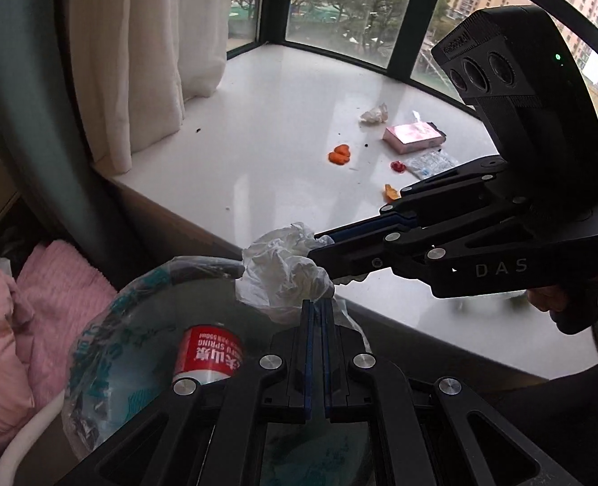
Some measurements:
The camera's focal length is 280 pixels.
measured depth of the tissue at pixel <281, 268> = 14 centimetres
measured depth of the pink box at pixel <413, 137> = 51 centimetres
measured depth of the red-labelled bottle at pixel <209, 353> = 21 centimetres
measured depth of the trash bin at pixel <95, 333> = 17 centimetres
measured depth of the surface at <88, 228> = 42 centimetres
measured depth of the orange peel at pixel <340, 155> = 48 centimetres
